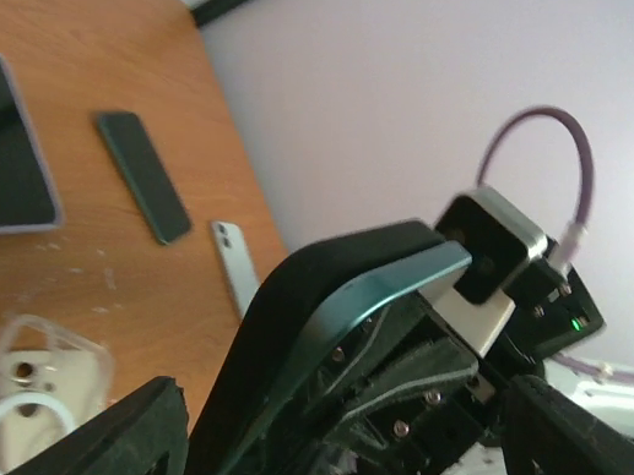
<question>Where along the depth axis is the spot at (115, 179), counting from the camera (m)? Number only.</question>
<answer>0.477</answer>
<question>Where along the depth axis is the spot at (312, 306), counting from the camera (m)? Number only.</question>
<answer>0.089</answer>
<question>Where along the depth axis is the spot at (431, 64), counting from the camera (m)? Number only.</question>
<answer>0.783</answer>
